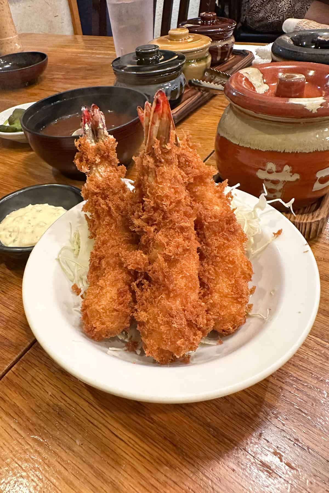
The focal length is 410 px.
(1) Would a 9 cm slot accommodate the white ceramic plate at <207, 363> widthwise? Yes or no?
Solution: No.
